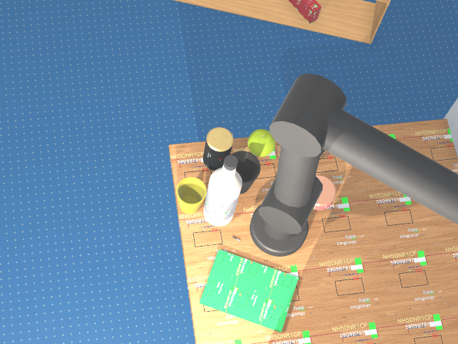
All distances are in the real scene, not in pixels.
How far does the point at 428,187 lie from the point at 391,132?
727 millimetres

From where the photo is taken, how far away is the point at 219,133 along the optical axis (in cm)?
219.4

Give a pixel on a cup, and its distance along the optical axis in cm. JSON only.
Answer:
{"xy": [190, 194], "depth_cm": 224.3}

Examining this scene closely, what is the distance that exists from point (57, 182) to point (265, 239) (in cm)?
109.7

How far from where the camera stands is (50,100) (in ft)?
10.41

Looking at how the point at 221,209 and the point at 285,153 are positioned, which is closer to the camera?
the point at 285,153

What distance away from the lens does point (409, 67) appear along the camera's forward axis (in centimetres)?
338.1

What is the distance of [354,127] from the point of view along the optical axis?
167.9 centimetres

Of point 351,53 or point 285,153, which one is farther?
point 351,53

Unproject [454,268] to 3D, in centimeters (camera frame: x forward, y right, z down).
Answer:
(224.4, 56.1, 23.9)

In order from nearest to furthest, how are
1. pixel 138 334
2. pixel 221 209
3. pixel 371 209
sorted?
pixel 221 209 < pixel 371 209 < pixel 138 334

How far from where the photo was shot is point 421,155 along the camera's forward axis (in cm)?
169.2

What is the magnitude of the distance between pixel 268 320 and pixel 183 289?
0.85 meters

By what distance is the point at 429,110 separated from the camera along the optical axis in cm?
331.3

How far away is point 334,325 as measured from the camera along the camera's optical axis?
215.3 centimetres

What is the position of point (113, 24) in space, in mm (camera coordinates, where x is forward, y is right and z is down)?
(3326, -425, -541)

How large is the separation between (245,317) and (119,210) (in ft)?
3.32

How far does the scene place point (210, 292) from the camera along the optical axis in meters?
2.14

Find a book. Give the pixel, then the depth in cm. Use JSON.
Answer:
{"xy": [249, 290], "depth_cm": 215.6}
